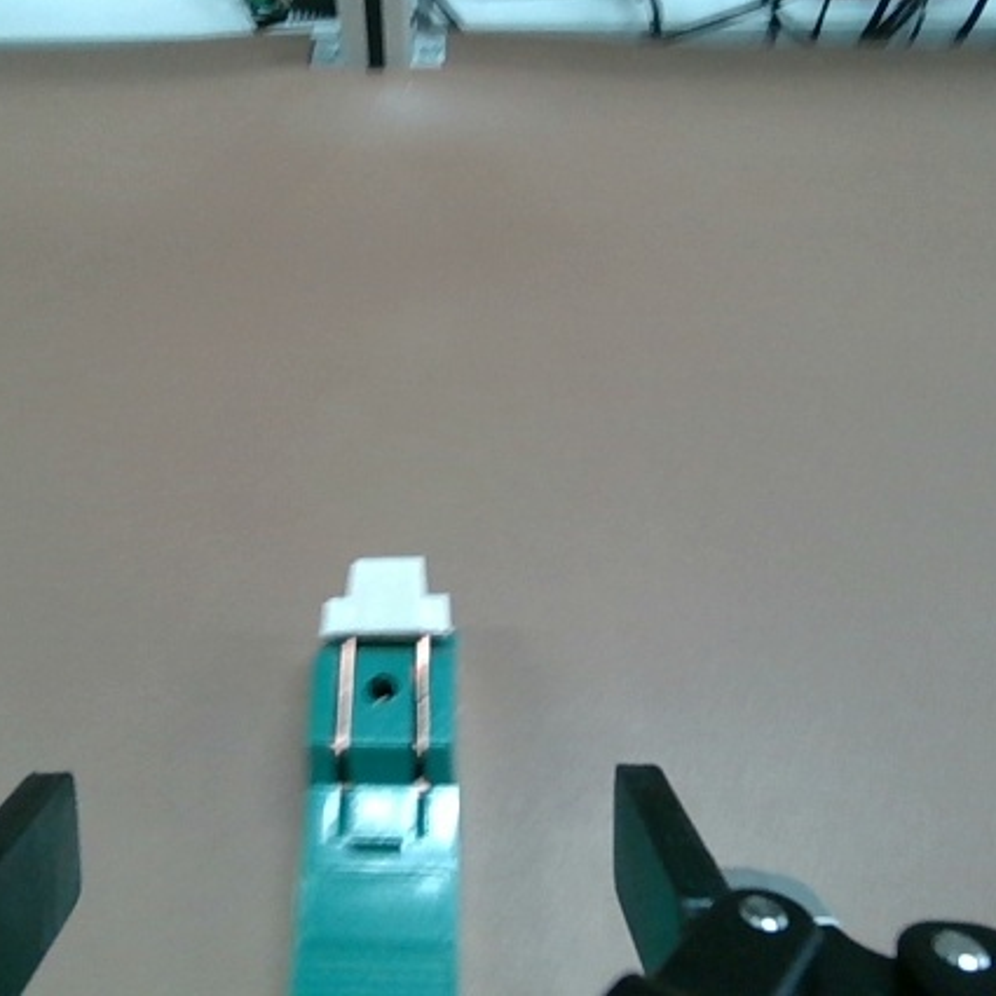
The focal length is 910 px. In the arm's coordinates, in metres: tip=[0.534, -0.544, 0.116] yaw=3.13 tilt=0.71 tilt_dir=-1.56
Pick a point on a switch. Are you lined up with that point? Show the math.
Switch: pixel (380, 807)
Where the gripper would land if it went straight down: (379, 882)
Offset right in the image ≈ 0.001 m
Offset up in the image ≈ 0.019 m
Image right, in the arm's axes = (cos(yaw), sin(yaw)) = (cos(3.13), sin(3.13)) = (-1.000, 0.012)
Image up, in the arm's axes = (-sin(yaw), cos(yaw)) = (-0.012, -1.000)
Move = offset right · image right + offset up · image up = 0.001 · (-1.000, 0.012) + 0.019 · (-0.012, -1.000) = (-0.001, -0.019) m
Goal = tip + move = (0.534, -0.544) + (-0.001, -0.019) = (0.533, -0.563) m
Length of the move = √((-0.001)² + (-0.019)²) = 0.019 m
Lined up (within 0.02 m)? 0.019 < 0.02, so yes
